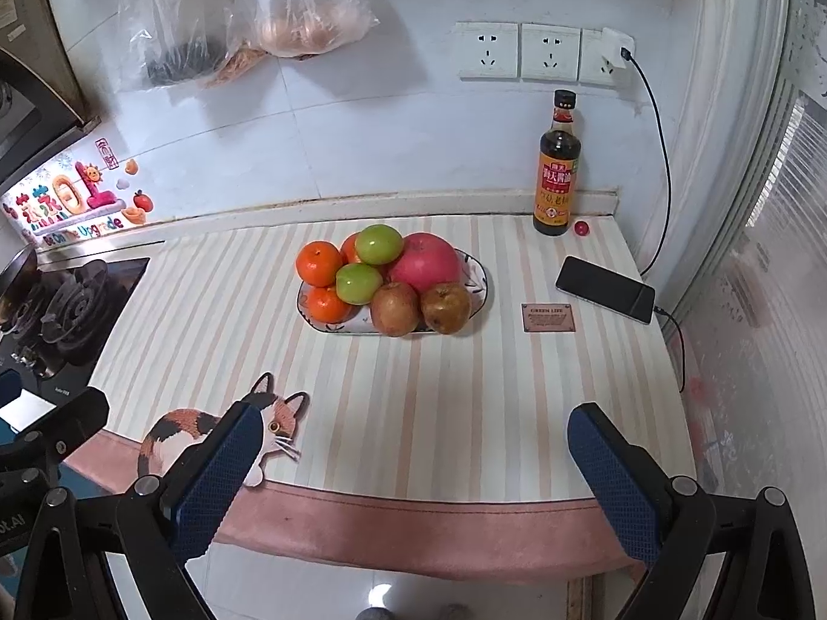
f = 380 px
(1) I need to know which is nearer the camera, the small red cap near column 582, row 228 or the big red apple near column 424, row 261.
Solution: The big red apple.
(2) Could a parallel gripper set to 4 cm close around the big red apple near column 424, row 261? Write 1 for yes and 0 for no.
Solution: 0
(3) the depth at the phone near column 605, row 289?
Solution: ~51.8 cm.
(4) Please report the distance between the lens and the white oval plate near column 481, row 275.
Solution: ~53.8 cm.
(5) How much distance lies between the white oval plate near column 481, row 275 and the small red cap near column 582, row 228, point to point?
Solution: ~22.0 cm.
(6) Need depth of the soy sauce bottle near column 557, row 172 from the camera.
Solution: ~51.6 cm.
